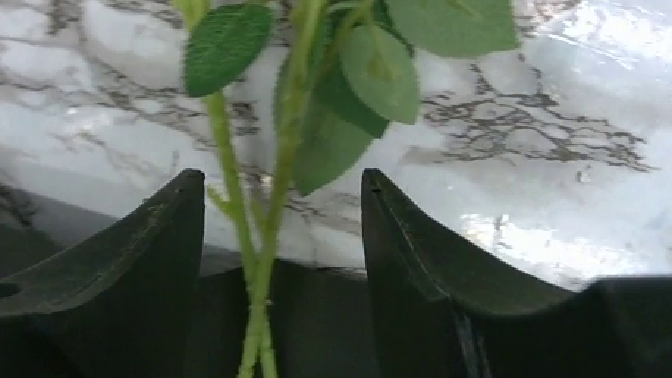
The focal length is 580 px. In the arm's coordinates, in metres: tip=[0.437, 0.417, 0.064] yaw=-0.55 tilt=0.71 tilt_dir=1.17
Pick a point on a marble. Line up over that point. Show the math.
Marble: at (5, 22)
Spot straight below the gripper: (292, 161)
Error right in the picture ≈ -0.099 m
Error up in the picture ≈ 0.040 m
Picture right, in the arm's axes = (cos(yaw), sin(yaw)) = (cos(-0.55), sin(-0.55)) = (0.853, -0.523)
Picture up, in the arm's axes = (-sin(yaw), cos(yaw)) = (0.523, 0.853)
Move = error right · picture right + error up · picture up = -0.099 · (0.853, -0.523) + 0.040 · (0.523, 0.853) = (-0.064, 0.086) m
Goal = tip + move = (0.437, 0.417) + (-0.064, 0.086) = (0.373, 0.503) m
Distance to move = √((-0.064)² + 0.086²) = 0.107 m
Lined up to begin with (within 0.02 m)? 0.107 ≥ 0.02, so no
